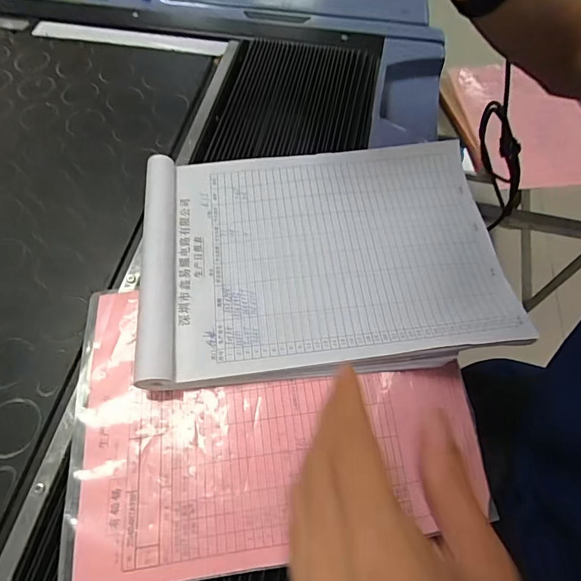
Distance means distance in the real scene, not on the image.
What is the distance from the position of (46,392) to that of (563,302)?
1.136m

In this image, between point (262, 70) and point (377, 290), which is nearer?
point (377, 290)

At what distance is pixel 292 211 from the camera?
37.4 centimetres

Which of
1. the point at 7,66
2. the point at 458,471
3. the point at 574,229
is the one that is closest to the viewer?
the point at 458,471

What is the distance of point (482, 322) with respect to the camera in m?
0.321

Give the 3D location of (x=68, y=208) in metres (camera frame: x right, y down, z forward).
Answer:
(-0.218, -0.081, 0.399)

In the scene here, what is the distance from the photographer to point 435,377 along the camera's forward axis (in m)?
0.326

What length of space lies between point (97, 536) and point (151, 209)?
0.248 m

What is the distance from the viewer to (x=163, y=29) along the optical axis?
53.3 centimetres

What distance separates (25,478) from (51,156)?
319 mm

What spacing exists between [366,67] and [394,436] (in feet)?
1.427

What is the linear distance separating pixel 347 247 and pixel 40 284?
27.2cm

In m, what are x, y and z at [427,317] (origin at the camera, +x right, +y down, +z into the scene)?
(0.110, 0.022, 0.327)

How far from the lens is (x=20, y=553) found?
26.5 centimetres

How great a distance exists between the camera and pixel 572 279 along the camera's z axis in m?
1.005

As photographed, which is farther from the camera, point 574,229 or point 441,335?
point 574,229

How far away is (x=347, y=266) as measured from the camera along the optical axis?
1.139 ft

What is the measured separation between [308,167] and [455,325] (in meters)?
0.202

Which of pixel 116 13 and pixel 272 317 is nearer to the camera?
pixel 272 317

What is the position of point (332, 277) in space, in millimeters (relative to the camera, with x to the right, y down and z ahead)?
(35, -11, 343)

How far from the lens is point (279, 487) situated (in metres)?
0.276

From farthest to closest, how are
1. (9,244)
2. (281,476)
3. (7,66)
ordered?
(7,66) → (9,244) → (281,476)

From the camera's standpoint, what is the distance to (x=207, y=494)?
0.893ft
